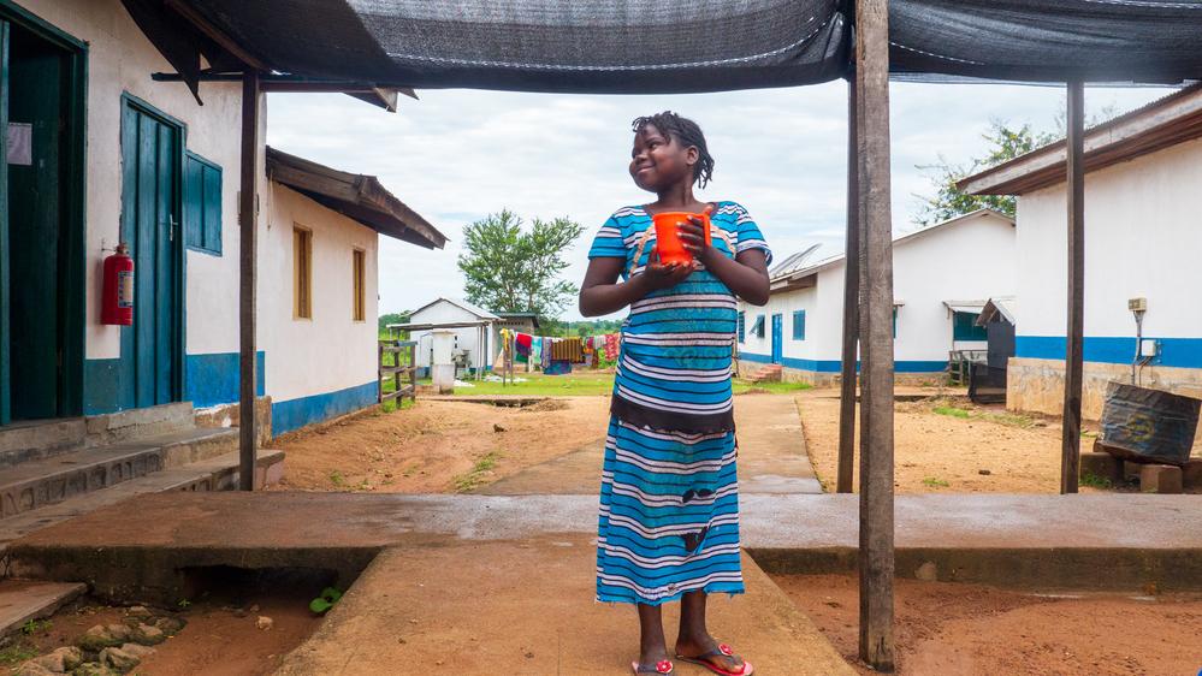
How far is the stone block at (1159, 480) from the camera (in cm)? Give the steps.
Endpoints: (1139, 478), (1183, 478)
True span ~ 35.4 cm
Span in the image = 1183 - 1139 = 44 px
Focal length ~ 840 px
Depth = focal length * true span / span in the image = 840 * 35.4 / 44 = 675.8 cm
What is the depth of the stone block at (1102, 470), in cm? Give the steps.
Endpoints: (1079, 468), (1124, 468)
True span ~ 39.7 cm
Span in the image = 1124 - 1079 = 45 px
Depth = focal length * true span / span in the image = 840 * 39.7 / 45 = 741.1 cm
